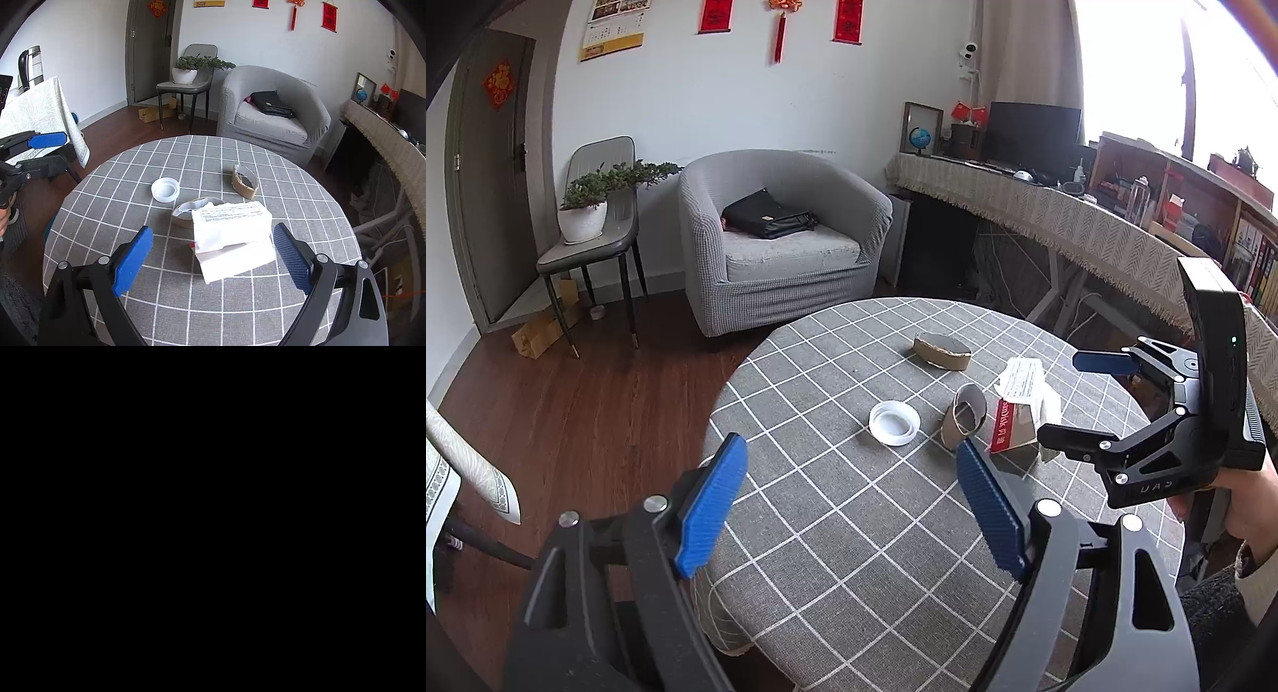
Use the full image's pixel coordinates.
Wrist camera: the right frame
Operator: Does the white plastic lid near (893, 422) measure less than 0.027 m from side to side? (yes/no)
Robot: no
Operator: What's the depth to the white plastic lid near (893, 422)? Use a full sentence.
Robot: The distance between the camera and the white plastic lid near (893, 422) comes out to 0.259 m.
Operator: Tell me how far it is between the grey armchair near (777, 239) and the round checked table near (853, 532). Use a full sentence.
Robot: The segment joining the grey armchair near (777, 239) and the round checked table near (853, 532) has a length of 1.048 m.
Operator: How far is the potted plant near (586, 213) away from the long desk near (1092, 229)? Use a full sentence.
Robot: The distance of the potted plant near (586, 213) from the long desk near (1092, 229) is about 1.651 m.
